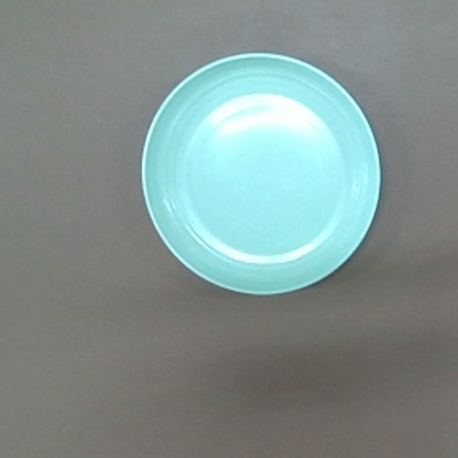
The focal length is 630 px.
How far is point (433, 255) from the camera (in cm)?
55.2
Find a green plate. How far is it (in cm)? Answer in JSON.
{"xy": [260, 152], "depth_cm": 53.1}
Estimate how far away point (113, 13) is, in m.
0.517
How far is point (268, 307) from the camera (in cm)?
56.5
